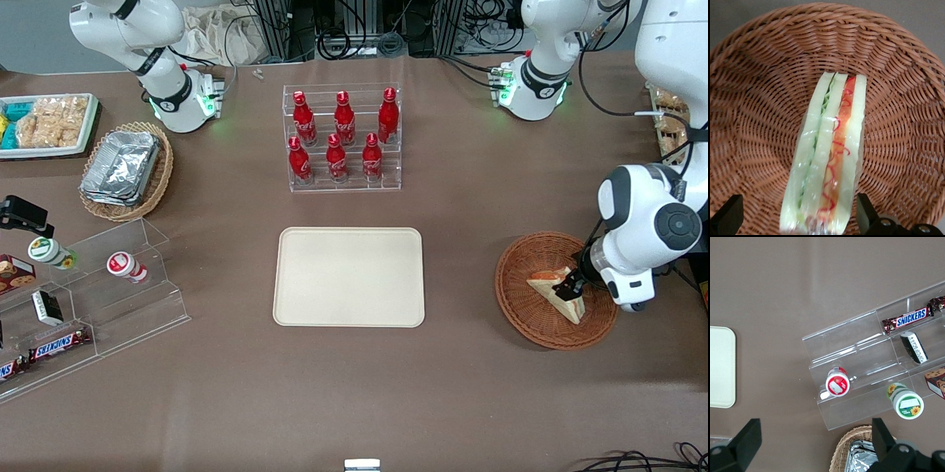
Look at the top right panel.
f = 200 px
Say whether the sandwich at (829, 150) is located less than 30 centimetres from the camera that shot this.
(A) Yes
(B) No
A
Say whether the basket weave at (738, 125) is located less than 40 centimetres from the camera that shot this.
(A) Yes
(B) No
A
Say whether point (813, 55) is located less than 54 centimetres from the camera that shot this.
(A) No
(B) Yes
B
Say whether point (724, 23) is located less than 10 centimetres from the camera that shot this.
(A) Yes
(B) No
B
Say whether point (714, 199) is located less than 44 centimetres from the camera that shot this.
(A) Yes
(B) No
A
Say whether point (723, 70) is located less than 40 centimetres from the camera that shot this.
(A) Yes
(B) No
A
